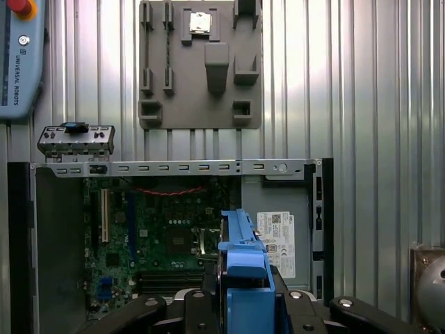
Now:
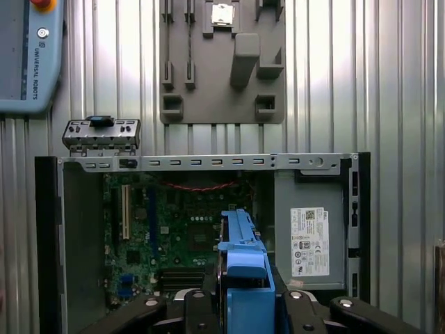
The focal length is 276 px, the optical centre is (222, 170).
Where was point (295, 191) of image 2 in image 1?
[262, 195]
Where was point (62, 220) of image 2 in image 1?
[35, 224]
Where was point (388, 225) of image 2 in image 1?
[364, 228]
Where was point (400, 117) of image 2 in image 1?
[375, 123]
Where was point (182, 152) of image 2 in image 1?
[160, 156]
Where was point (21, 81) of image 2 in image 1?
[2, 87]
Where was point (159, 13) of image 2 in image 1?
[139, 21]
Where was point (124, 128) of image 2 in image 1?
[98, 134]
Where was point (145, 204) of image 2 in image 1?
[124, 207]
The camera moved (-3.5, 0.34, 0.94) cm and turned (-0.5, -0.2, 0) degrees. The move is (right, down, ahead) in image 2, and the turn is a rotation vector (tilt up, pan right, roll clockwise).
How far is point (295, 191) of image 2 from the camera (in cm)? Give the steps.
In image 1: (262, 195)
Lens distortion: small
With the camera's turn undone = (262, 195) rotated by (0.5, 0.2, 0) degrees = (263, 193)
Parallax in x = 263 - 295 = -32 px
Pixels from centre = 263 - 222 = 41 px
Depth = (focal length × move right - pixels from centre × move ahead) / parallax = (276 × (-3.5) - 41 × 0.94) / (-32) = (-966 - 38.54) / (-32) = -1004.54 / (-32) = 31.4 cm
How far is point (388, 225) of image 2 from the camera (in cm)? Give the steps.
In image 1: (364, 228)
Lens distortion: small
With the camera's turn undone = (364, 228) rotated by (0.5, 0.2, 0) degrees = (365, 226)
Parallax in x = 365 - 388 = -23 px
Pixels from centre = 365 - 222 = 143 px
Depth = (focal length × move right - pixels from centre × move ahead) / parallax = (276 × (-3.5) - 143 × 0.94) / (-23) = (-966 - 134.42) / (-23) = -1100.42 / (-23) = 47.8 cm
